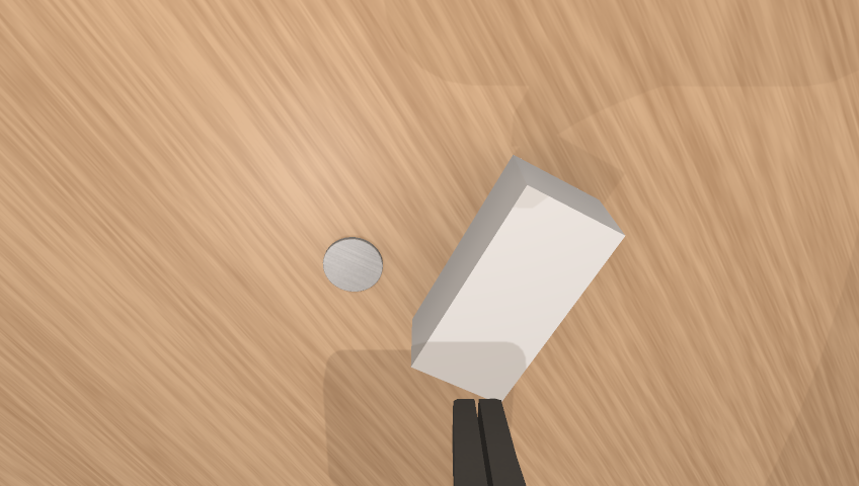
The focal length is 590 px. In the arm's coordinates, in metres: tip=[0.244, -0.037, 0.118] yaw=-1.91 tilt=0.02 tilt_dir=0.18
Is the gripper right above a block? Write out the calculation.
Block: pixel (511, 280)
Spot straight below the gripper: (453, 224)
Error right in the image: about 0.017 m
Error up in the image: about -0.006 m
Image right, in the arm's axes = (cos(yaw), sin(yaw)) = (cos(-1.91), sin(-1.91)) = (-0.333, -0.943)
Image up, in the arm's axes = (-sin(yaw), cos(yaw)) = (0.943, -0.333)
Move = error right * image right + error up * image up = 0.017 * (-0.333, -0.943) + (-0.006) * (0.943, -0.333) = (-0.011, -0.014) m
New position = tip + move = (0.244, -0.037) + (-0.011, -0.014) = (0.233, -0.051) m
Distance to move = sqrt((-0.011)^2 + (-0.014)^2) = 0.018 m
Lined up (within 0.02 m)? 0.018 < 0.02, so yes
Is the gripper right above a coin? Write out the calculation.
Coin: pixel (353, 264)
Spot straight below the gripper: (453, 224)
Error right in the image: about -0.036 m
Error up in the image: about -0.015 m
Image right, in the arm's axes = (cos(yaw), sin(yaw)) = (cos(-1.91), sin(-1.91)) = (-0.333, -0.943)
Image up, in the arm's axes = (-sin(yaw), cos(yaw)) = (0.943, -0.333)
Move = error right * image right + error up * image up = -0.036 * (-0.333, -0.943) + (-0.015) * (0.943, -0.333) = (-0.002, 0.039) m
New position = tip + move = (0.244, -0.037) + (-0.002, 0.039) = (0.242, 0.002) m
Distance to move = sqrt((-0.002)^2 + 0.039^2) = 0.039 m
Lined up (within 0.02 m)? 0.039 >= 0.02, so no
